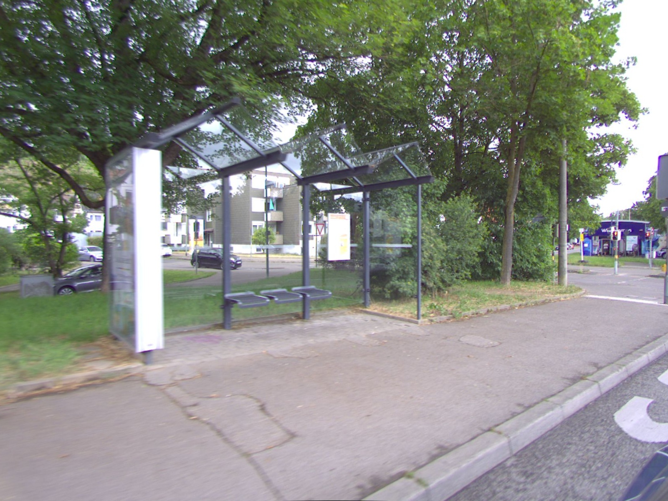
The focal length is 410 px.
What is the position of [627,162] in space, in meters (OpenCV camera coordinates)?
(12.75, -3.66, 17.82)

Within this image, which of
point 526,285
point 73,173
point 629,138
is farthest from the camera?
point 73,173

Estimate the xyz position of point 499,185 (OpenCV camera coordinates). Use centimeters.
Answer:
(708, -267, 1763)

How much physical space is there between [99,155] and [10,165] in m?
10.2

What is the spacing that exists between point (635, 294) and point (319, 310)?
11256 mm

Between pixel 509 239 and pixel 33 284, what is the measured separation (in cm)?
1452

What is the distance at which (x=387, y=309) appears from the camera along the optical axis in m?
7.87

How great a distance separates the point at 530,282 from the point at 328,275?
8918 mm

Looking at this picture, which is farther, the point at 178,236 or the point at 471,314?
the point at 178,236

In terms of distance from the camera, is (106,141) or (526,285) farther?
(526,285)

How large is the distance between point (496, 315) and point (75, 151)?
11120mm

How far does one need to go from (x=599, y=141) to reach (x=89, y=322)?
17.2 metres

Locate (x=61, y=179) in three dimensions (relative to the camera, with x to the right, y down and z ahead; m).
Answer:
(-13.98, -3.51, 21.38)

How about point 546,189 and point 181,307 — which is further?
point 546,189

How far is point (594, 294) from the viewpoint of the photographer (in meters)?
12.1

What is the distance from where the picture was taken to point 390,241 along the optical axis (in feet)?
28.3

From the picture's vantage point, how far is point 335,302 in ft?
27.0

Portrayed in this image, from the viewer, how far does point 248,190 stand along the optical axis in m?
49.8

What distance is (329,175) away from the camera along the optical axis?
6670 millimetres

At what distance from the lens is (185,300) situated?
9.18m

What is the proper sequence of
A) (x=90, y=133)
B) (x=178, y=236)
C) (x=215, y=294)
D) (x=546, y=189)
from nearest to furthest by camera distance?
(x=90, y=133)
(x=215, y=294)
(x=546, y=189)
(x=178, y=236)

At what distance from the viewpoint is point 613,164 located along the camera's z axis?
56.7ft

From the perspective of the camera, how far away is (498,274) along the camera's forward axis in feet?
48.2
